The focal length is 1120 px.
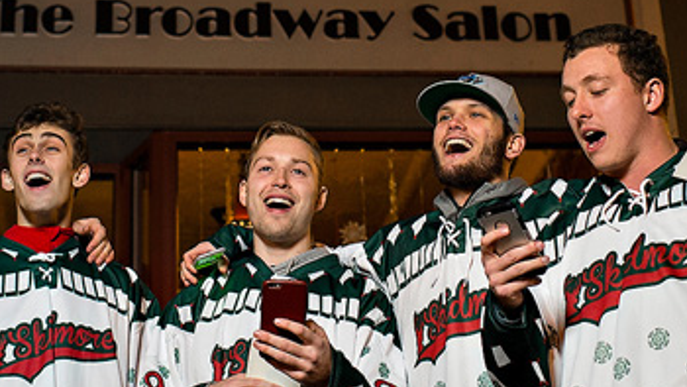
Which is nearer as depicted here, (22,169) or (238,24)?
(22,169)

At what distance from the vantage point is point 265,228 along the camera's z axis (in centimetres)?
318

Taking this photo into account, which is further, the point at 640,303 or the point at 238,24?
the point at 238,24

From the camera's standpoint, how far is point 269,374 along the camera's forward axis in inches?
108

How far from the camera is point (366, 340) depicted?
3062 millimetres

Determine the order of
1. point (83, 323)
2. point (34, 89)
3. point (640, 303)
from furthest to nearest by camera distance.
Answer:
point (34, 89)
point (83, 323)
point (640, 303)

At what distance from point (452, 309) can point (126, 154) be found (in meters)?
2.69

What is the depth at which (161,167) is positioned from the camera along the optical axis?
5089 millimetres

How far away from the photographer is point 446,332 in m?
3.00

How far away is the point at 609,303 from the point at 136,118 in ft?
10.7

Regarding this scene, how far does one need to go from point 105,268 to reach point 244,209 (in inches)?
19.6

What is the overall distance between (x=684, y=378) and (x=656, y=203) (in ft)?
1.39

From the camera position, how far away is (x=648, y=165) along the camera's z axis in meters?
2.76

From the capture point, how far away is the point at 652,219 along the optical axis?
8.49ft

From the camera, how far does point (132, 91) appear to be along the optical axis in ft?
17.7

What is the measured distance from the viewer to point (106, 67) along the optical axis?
5437 mm

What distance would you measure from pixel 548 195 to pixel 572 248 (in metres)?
0.30

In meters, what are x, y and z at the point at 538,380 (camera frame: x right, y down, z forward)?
(0.45, 0.44, 2.67)

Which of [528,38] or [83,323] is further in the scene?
[528,38]

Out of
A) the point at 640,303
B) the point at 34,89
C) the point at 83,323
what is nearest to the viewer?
the point at 640,303

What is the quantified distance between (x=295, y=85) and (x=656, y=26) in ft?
6.19

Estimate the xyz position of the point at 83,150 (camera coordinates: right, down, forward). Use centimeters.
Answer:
(-83, -14, 354)

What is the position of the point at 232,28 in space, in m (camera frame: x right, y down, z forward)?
(-0.56, -0.83, 5.64)
